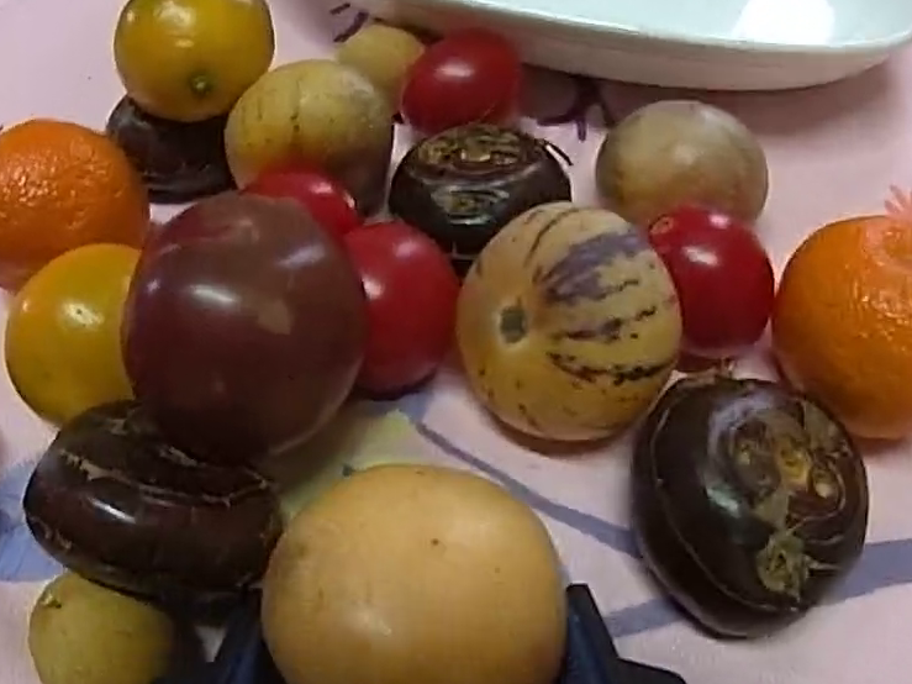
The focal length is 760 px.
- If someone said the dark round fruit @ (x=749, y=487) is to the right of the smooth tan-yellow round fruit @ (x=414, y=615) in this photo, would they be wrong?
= no
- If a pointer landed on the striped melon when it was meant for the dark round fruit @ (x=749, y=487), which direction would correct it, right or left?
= right
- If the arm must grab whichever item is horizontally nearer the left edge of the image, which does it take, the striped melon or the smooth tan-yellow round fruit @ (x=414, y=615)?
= the smooth tan-yellow round fruit
